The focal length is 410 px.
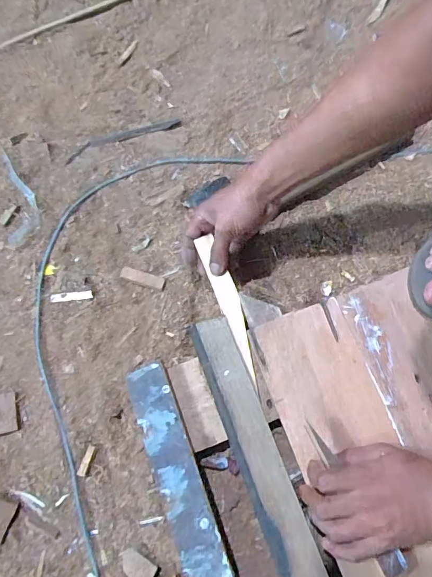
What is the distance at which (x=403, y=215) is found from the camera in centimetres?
60.6

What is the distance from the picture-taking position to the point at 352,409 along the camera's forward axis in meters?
0.48

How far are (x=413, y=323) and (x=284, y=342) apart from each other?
158 millimetres

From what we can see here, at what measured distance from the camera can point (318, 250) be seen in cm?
59.6

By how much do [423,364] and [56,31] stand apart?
2.607 ft

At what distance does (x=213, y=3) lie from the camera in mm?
734

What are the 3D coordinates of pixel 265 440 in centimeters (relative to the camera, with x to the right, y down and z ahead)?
(5.8, 17.6, 47.1)

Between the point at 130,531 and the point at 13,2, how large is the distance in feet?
2.88

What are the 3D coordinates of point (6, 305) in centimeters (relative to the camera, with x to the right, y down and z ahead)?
(-30.0, 2.4, 58.2)

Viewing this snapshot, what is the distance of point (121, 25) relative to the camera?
735 millimetres

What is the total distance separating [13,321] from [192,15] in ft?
2.00

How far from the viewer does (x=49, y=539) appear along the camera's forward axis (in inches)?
19.40

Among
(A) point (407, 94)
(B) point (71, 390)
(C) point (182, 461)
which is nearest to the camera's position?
(A) point (407, 94)

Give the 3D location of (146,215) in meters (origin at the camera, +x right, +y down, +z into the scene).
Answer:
(-0.106, -0.112, 0.621)

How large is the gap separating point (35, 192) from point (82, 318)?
214mm

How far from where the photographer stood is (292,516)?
1.457 ft

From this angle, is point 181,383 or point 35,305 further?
point 35,305

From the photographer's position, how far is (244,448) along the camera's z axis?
46.9 cm

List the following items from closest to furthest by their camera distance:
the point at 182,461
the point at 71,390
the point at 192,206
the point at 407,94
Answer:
1. the point at 407,94
2. the point at 182,461
3. the point at 71,390
4. the point at 192,206

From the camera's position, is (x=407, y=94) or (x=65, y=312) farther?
(x=65, y=312)

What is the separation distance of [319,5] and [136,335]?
2.218ft

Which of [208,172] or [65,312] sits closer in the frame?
[65,312]

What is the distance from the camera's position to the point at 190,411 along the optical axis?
50.1cm
